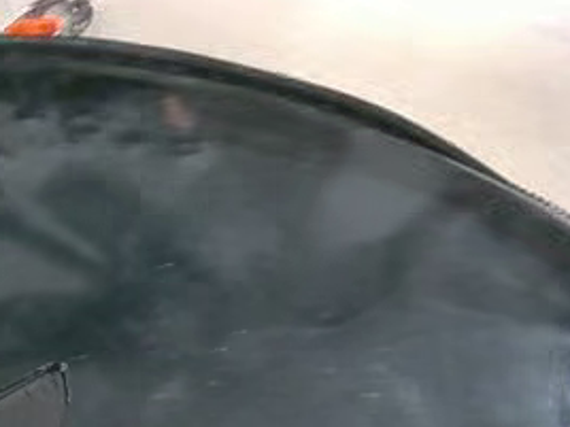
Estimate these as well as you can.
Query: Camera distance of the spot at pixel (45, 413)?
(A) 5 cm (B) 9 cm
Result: B
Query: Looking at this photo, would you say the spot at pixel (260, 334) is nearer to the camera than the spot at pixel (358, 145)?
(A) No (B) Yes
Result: B
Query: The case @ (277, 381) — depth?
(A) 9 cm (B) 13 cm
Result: B
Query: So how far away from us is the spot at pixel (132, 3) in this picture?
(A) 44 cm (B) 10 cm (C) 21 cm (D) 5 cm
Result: C
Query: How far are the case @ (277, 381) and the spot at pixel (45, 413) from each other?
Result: 5 cm
